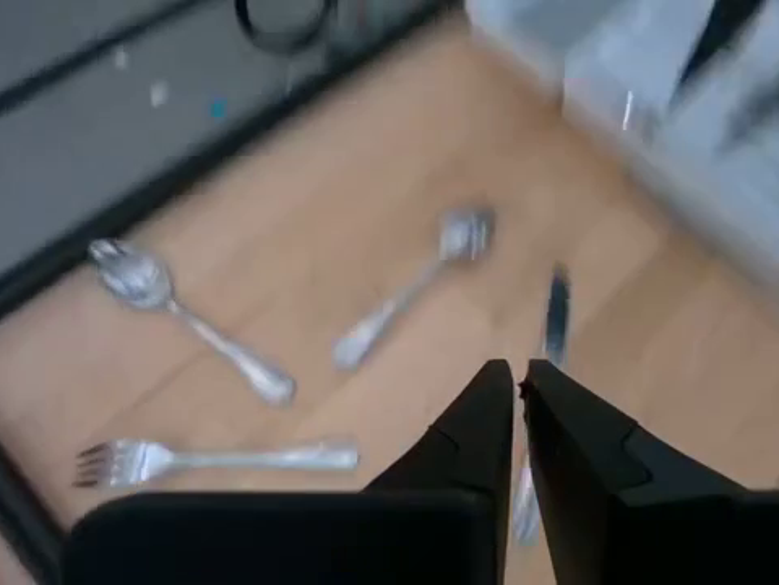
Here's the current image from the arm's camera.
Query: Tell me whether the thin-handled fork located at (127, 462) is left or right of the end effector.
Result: left
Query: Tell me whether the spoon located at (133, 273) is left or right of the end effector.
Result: left
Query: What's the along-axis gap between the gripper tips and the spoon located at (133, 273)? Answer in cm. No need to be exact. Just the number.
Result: 27
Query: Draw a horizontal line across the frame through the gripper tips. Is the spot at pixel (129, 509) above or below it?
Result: below
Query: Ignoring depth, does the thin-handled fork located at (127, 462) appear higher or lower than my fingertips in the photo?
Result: lower
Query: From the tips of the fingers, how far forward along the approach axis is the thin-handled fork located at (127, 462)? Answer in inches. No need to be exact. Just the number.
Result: 8
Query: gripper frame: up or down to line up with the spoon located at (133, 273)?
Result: down
